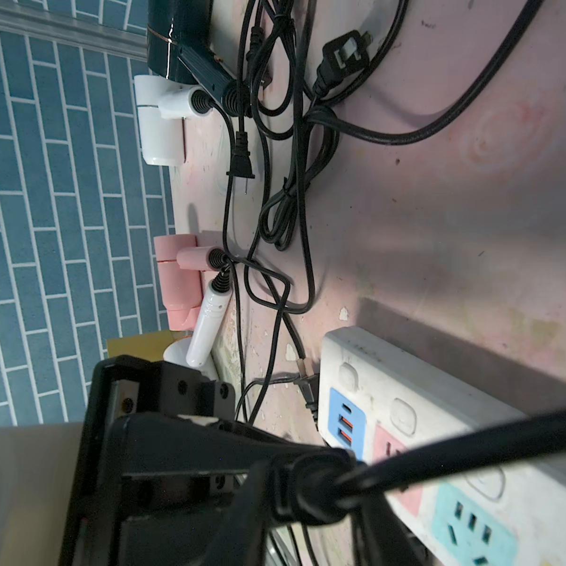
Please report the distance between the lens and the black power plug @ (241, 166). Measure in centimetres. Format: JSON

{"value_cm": 31.5}

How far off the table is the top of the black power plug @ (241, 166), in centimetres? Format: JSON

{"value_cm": 2.6}

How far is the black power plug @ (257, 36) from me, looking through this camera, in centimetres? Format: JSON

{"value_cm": 28.1}

